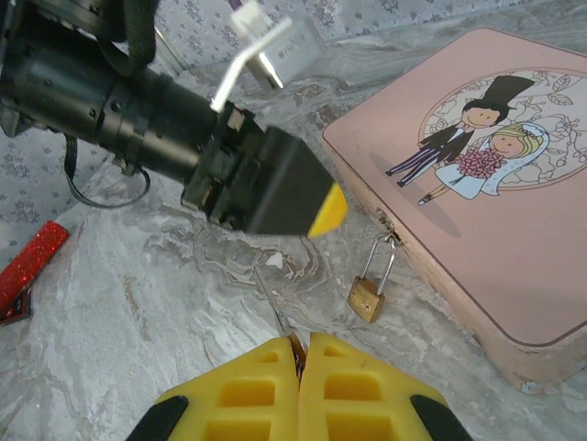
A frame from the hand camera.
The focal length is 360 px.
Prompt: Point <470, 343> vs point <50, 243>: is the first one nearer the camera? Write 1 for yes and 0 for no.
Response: 1

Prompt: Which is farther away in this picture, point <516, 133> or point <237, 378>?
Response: Point <516, 133>.

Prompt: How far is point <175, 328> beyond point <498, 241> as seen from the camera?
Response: 18.2 cm.

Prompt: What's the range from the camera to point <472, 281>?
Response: 19.1 cm.

